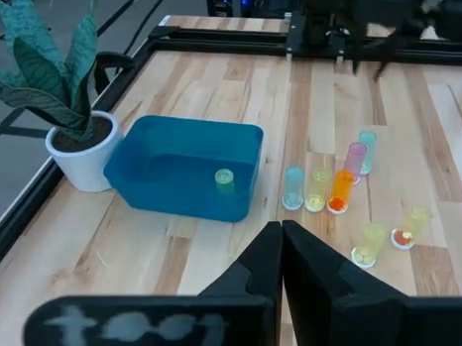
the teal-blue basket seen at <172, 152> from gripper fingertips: 414 mm
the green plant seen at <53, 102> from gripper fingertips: 344 mm
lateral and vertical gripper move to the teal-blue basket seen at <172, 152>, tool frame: left: 139 mm, down: 74 mm
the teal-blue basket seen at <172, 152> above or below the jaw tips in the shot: above
